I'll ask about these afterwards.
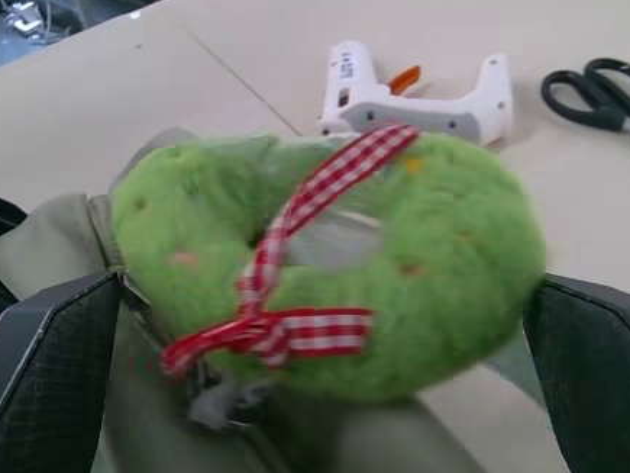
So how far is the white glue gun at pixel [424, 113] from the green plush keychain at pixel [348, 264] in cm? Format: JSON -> {"estimate_cm": 29.0}
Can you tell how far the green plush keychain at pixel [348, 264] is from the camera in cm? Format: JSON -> {"estimate_cm": 10.3}
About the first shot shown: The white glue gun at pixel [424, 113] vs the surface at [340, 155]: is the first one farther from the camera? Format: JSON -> {"estimate": true}
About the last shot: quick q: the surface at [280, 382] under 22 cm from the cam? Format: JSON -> {"estimate": true}
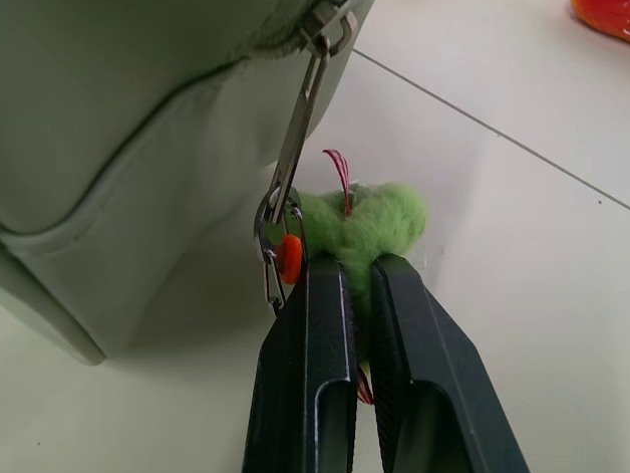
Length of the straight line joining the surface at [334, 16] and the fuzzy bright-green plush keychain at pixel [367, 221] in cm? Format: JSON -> {"estimate_cm": 4.1}
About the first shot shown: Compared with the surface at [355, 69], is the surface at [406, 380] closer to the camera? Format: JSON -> {"estimate": true}
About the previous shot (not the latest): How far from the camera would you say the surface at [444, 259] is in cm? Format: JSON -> {"estimate_cm": 10.1}
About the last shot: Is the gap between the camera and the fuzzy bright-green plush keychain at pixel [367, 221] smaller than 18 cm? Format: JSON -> {"estimate": true}
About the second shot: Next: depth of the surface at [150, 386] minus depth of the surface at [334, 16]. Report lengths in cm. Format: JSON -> {"estimate_cm": 2.5}
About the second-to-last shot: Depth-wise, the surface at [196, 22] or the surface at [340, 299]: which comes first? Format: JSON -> {"estimate": "surface at [340, 299]"}
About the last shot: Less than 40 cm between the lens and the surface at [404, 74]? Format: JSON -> {"estimate": true}
